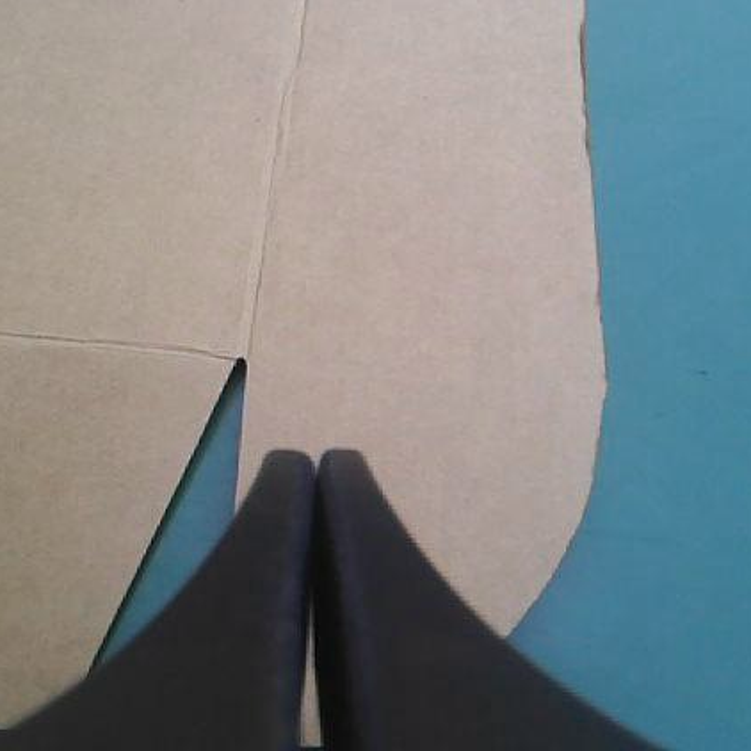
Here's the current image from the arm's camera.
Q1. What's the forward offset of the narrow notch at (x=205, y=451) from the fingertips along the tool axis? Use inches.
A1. 3.9 in

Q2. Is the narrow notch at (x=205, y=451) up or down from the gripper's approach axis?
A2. Down

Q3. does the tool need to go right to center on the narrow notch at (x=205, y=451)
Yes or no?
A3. No

